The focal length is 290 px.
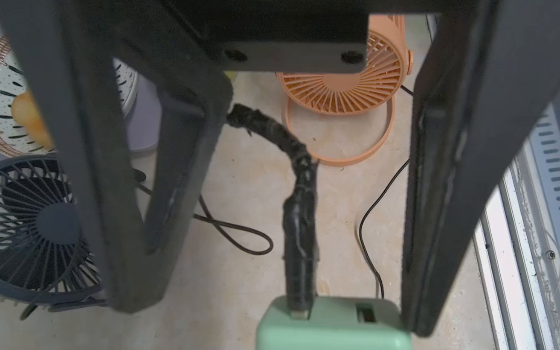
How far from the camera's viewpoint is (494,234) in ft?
0.93

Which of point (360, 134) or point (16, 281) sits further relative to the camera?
point (360, 134)

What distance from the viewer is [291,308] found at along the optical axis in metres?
0.07

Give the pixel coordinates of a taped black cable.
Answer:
[302, 216]

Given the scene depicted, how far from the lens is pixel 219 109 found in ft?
0.35

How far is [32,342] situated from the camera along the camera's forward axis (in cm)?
34.2

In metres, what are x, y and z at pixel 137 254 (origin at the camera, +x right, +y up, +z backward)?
(-0.033, -0.018, -0.071)

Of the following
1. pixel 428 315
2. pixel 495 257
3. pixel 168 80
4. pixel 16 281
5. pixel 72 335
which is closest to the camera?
pixel 428 315

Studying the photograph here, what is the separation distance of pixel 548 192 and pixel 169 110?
390 millimetres

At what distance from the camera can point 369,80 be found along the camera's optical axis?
0.30 meters

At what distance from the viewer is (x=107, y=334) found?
12.96 inches

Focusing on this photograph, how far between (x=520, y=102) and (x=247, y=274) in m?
0.31

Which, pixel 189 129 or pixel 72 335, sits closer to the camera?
pixel 189 129

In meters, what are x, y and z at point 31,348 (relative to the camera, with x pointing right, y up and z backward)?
(-0.276, -0.184, -0.340)

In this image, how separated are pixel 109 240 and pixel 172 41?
5.1 centimetres

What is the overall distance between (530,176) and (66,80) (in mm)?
405

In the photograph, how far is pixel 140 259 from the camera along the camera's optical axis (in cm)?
7.2

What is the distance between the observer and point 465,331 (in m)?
0.26
